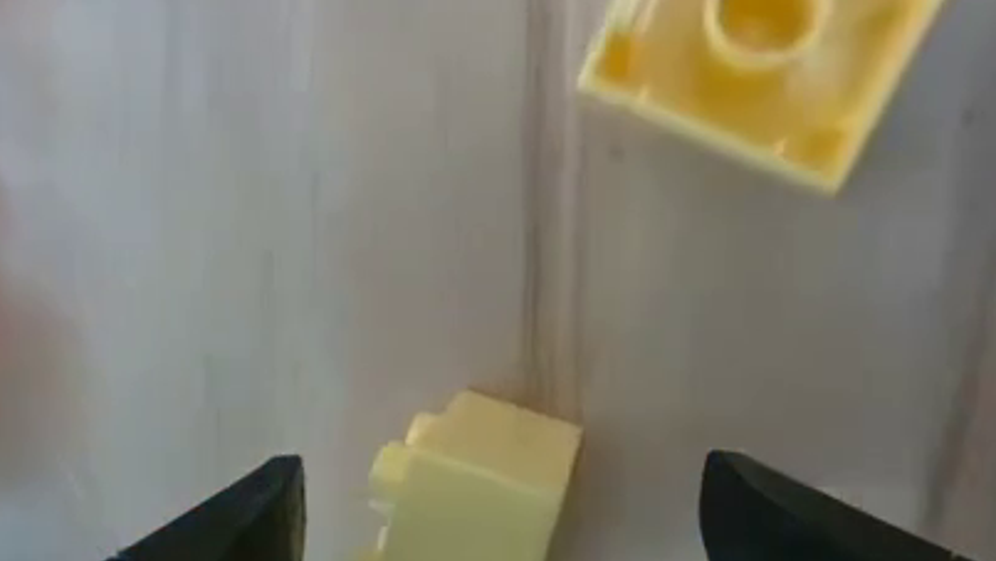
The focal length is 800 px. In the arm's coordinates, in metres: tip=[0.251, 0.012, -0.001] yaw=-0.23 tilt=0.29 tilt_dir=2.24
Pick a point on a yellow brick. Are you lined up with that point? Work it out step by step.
Yellow brick: pixel (473, 478)
Going straight down, the gripper lands at: (508, 485)
Offset right in the image ~ -0.003 m
Offset up in the image ~ 0.003 m
Image right, in the arm's axes = (cos(yaw), sin(yaw)) = (cos(-0.23), sin(-0.23)) = (0.974, -0.228)
Image up, in the arm's axes = (-sin(yaw), cos(yaw)) = (0.228, 0.974)
Move = offset right * image right + offset up * image up = -0.003 * (0.974, -0.228) + 0.003 * (0.228, 0.974) = (-0.002, 0.004) m
Target = tip + move = (0.251, 0.012) + (-0.002, 0.004) = (0.249, 0.016) m
Distance to move = sqrt((-0.002)**2 + 0.004**2) = 0.004 m
Lined up (within 0.02 m)? 0.004 < 0.02, so yes
